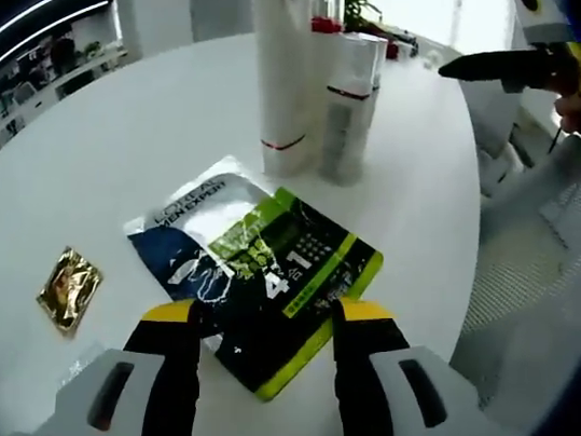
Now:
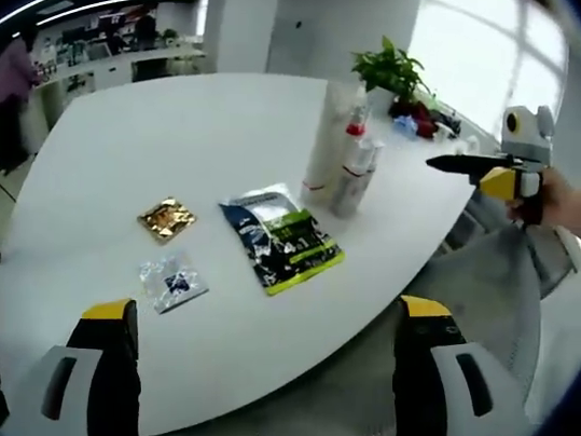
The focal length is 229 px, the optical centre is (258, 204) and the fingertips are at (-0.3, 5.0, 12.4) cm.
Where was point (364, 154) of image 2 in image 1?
[362, 57]
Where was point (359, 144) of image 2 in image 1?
[346, 38]
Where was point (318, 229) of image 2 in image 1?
[317, 220]
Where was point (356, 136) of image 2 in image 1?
[331, 34]
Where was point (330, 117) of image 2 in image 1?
out of view
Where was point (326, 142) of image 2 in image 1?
[281, 51]
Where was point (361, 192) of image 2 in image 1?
[366, 131]
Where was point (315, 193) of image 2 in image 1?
[289, 155]
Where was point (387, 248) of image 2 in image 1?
[432, 213]
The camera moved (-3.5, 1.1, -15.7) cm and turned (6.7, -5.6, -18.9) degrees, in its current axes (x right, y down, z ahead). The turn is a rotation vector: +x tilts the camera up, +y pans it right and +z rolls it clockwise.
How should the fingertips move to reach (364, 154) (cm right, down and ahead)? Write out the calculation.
In image 1: (362, 57)
Lens distortion: too large to triangulate
Estimated depth ≈ 26.8 cm
Right of the camera ≈ 13.7 cm
Down from the camera ≈ -6.4 cm
From the fingertips = (right, down, depth) − fingertips = (13.7, -6.4, 26.8) − (-0.3, 5.0, 12.4) = (14.0, -11.4, 14.4) cm
Between the fingers? no
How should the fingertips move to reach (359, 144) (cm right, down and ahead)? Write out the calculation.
In image 1: (346, 38)
Lens distortion: too large to triangulate
Estimated depth ≈ 26.9 cm
Right of the camera ≈ 13.0 cm
Down from the camera ≈ -7.8 cm
From the fingertips = (right, down, depth) − fingertips = (13.0, -7.8, 26.9) − (-0.3, 5.0, 12.4) = (13.3, -12.8, 14.5) cm
Between the fingers? no
